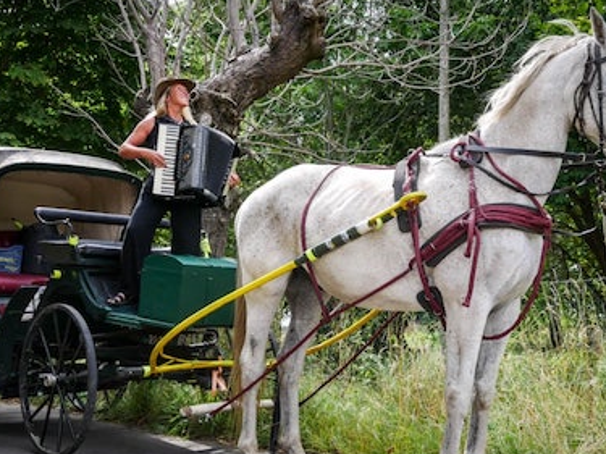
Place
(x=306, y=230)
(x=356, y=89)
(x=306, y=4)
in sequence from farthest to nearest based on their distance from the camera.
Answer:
(x=356, y=89), (x=306, y=4), (x=306, y=230)

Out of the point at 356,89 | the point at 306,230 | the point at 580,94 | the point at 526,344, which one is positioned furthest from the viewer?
the point at 356,89

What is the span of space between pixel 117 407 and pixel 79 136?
598cm

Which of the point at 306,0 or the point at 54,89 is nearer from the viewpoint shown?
the point at 306,0

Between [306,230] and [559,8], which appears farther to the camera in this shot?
[559,8]

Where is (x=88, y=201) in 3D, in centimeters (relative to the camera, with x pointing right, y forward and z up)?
(-205, 772, 25)

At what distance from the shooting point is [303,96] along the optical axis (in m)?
16.6

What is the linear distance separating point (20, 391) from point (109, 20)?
7386mm

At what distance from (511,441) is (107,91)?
10.2 metres

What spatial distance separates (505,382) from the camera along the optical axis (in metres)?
6.21

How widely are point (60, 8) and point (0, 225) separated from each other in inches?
225

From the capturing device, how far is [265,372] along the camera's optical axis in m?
5.13

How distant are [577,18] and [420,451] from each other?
29.2 feet

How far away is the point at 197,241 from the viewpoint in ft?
20.0

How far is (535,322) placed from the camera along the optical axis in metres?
7.38

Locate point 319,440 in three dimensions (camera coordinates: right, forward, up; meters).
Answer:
(0.12, 6.02, -1.61)

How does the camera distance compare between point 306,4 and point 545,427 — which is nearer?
point 545,427

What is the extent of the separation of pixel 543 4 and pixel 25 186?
10635mm

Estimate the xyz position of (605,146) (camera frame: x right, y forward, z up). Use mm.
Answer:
(1617, 4276, 432)

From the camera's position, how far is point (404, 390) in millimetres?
6254

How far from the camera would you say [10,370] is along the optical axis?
627 centimetres

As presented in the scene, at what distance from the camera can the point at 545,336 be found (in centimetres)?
677

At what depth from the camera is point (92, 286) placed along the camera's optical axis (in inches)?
235
